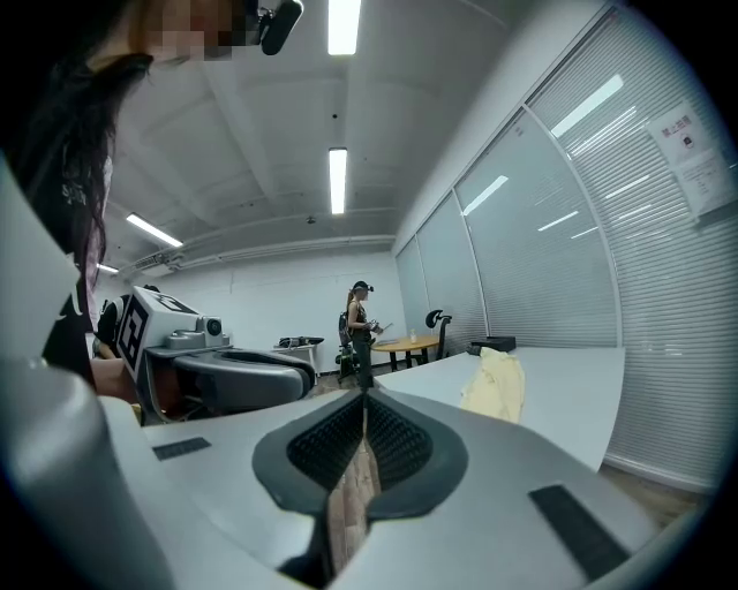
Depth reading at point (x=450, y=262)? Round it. roughly 77 inches
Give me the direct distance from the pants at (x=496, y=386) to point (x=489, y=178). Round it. roughly 63 inches
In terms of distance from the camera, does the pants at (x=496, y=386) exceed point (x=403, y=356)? no
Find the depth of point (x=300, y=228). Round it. roughly 140 inches
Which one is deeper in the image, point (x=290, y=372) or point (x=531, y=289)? point (x=531, y=289)
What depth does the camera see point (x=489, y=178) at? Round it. roughly 45 inches
